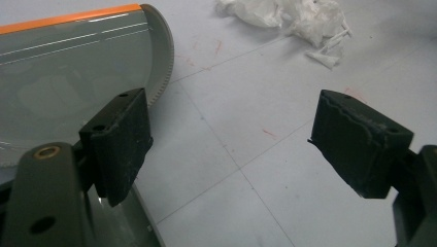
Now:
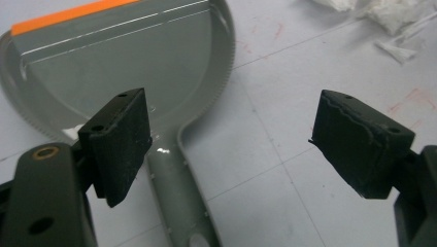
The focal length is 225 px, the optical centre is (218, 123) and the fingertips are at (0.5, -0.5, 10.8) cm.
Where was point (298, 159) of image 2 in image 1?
[255, 162]
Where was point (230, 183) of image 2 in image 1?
[183, 198]
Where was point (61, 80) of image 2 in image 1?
out of view
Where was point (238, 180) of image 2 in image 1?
[193, 194]
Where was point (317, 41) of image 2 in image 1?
[256, 54]
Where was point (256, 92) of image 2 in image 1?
[202, 100]
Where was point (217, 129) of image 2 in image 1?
[164, 140]
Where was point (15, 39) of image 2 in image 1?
out of view
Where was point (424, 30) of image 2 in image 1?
[340, 42]
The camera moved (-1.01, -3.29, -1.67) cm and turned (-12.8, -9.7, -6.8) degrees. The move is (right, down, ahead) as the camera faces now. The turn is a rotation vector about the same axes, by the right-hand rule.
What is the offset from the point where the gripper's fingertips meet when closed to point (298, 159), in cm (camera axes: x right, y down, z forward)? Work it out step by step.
Match in image 1: (255, 162)
Lens distortion: small
With the camera's turn undone = (255, 162) rotated by (12.8, 9.7, 6.8) degrees = (293, 118)
Disparity in y = 118 - 159 = -41 px
Pixels from centre = 118 - 123 = -5 px
Depth = (focal length × move down - pixels from centre × move ahead) / disparity = (225 × (-3.29) - (-5) × (-1.67)) / (-41) = (-740.25 - 8.35) / (-41) = -748.6 / (-41) = 18.3 cm
Right of the camera = (x - centre x) × depth / focal length = (298 - 218) × 18.3 / 225 = 6.5 cm
Down from the camera = (y - centre y) × depth / focal length = (159 - 123) × 18.3 / 225 = 2.9 cm
Offset = (right, down, depth) - fingertips = (6.5, 2.9, 18.3) - (0.5, -0.5, 10.8) = (6.0, 3.4, 7.5) cm
Would the fingertips close on that exact spot? no
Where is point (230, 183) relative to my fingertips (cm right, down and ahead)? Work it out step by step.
Match in image 1: (183, 198)
Lens distortion: small
With the camera's turn undone = (183, 198) rotated by (12.8, 9.7, 6.8) degrees = (217, 142)
Disparity in y = 142 - 183 = -41 px
Pixels from centre = 142 - 123 = 19 px
Depth = (focal length × move down - pixels from centre × move ahead) / disparity = (225 × (-3.29) - 19 × (-1.67)) / (-41) = (-740.25 - (-31.73)) / (-41) = -708.52 / (-41) = 17.3 cm
Right of the camera = (x - centre x) × depth / focal length = (230 - 218) × 17.3 / 225 = 0.9 cm
Down from the camera = (y - centre y) × depth / focal length = (183 - 123) × 17.3 / 225 = 4.6 cm
Offset = (right, down, depth) - fingertips = (0.9, 4.6, 17.3) - (0.5, -0.5, 10.8) = (0.4, 5.1, 6.5) cm
Would the fingertips close on that exact spot? no
